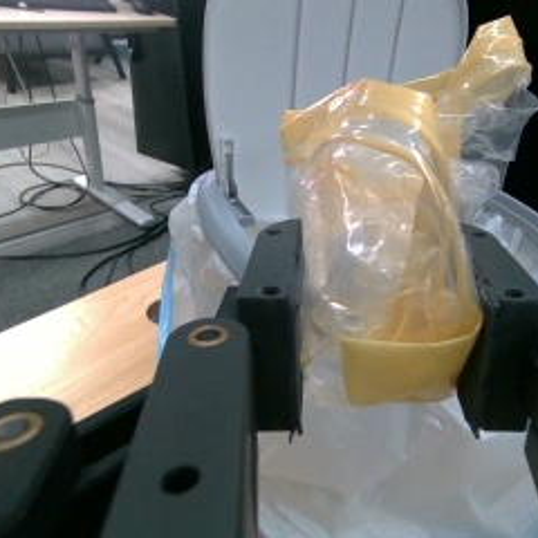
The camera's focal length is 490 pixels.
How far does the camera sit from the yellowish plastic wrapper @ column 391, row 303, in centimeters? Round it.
About 9 centimeters.
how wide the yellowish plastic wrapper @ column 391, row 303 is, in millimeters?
I'd estimate 30 millimeters.
